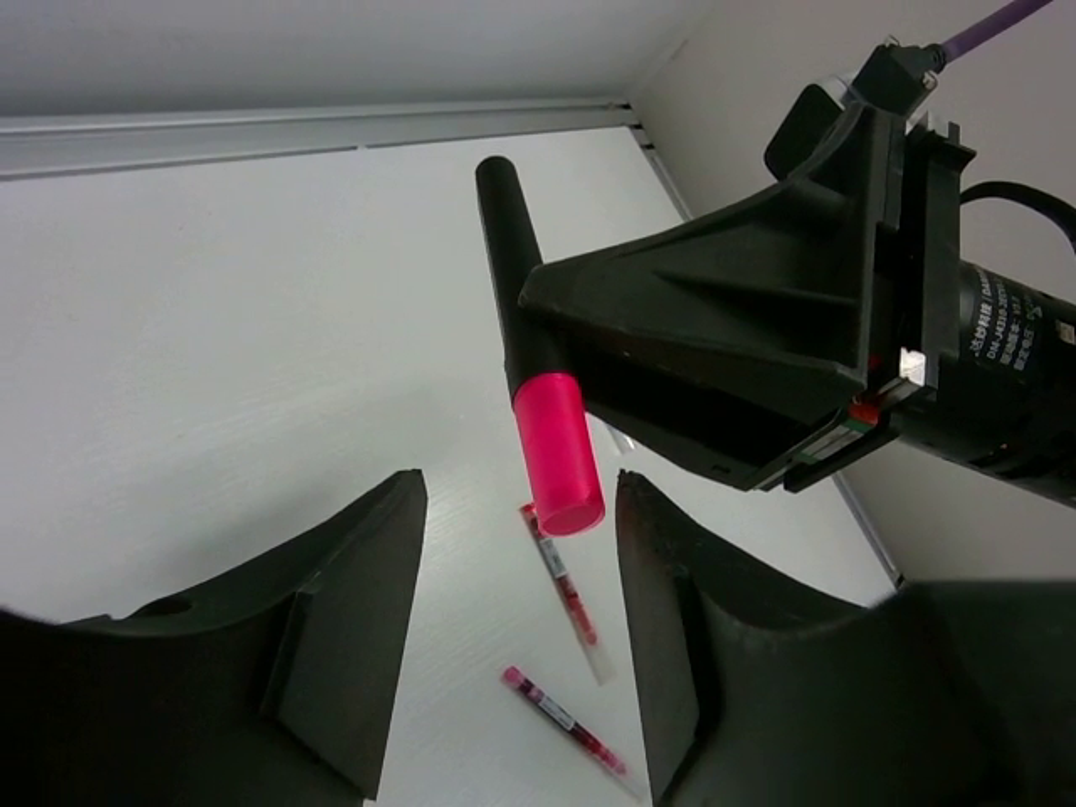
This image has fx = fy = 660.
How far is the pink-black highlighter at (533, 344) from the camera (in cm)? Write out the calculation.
Actual size ≈ 1.4 cm
Edge pixels: (504, 351), (558, 339)
Size in pixels = √((558 - 504)² + (351 - 339)²) = 55 px
Depth = focal length × actual size / size in pixels = 660 × 1.4 / 55 = 16.8 cm
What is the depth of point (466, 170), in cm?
59.5
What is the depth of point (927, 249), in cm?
16.7
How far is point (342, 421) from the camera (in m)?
0.439
